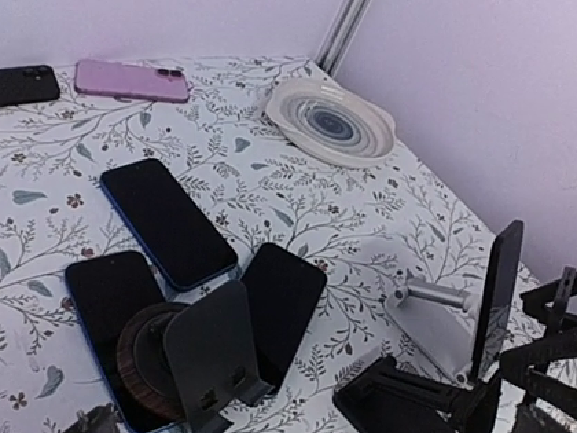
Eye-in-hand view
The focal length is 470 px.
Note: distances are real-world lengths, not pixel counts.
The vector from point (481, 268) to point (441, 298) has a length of 16.8 cm.
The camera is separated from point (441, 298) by 41.7 cm.
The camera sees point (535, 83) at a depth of 56.8 cm.
